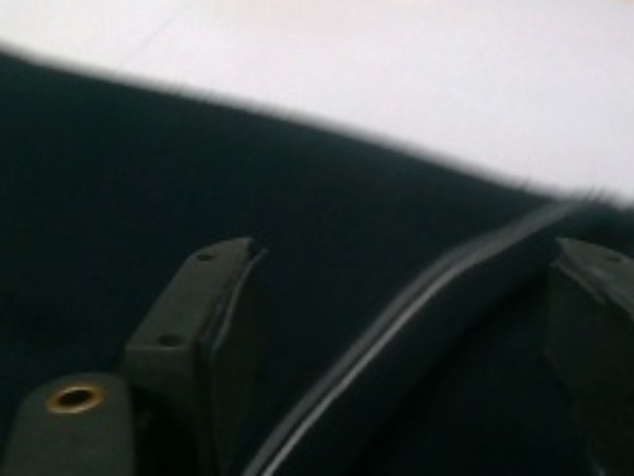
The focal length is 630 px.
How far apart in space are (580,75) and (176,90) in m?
0.177

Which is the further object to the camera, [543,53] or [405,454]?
[543,53]

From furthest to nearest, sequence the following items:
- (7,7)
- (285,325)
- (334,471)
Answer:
(7,7), (285,325), (334,471)

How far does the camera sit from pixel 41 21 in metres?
0.333

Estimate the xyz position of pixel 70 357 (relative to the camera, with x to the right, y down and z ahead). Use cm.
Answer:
(-7.3, 3.6, 18.9)

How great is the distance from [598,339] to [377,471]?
89 mm

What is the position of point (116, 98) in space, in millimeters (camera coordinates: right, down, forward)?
(-84, -58, 269)

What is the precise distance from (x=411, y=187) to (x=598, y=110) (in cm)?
9.7

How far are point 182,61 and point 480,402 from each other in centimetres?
21.3

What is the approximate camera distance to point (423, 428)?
163mm

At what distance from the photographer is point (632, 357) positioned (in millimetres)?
75

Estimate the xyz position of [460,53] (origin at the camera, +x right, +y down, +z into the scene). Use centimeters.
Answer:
(6.7, -8.6, 29.2)

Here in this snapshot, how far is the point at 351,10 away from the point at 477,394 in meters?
0.223

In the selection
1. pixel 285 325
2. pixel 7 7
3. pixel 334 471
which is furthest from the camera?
pixel 7 7

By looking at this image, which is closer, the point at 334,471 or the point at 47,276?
the point at 334,471

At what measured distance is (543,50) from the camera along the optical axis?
0.951 ft

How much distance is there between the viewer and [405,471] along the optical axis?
156mm

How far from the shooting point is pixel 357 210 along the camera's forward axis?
0.219 metres

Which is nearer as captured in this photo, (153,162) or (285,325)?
(285,325)

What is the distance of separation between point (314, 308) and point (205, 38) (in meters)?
0.176

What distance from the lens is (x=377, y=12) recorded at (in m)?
0.320

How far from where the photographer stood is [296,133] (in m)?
0.248

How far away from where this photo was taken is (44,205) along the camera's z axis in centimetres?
23.3
